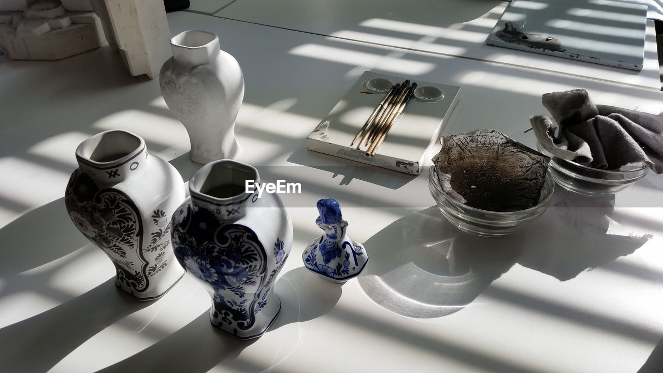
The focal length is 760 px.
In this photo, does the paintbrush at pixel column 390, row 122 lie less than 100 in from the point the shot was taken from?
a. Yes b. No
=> a. Yes
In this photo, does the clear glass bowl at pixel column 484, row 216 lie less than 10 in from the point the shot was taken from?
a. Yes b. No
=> b. No
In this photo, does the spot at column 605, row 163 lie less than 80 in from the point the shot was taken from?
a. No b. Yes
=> b. Yes
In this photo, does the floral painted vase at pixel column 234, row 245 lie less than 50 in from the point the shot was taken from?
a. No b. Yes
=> b. Yes
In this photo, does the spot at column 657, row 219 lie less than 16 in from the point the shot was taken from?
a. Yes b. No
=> b. No
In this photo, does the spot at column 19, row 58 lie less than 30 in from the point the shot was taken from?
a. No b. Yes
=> a. No
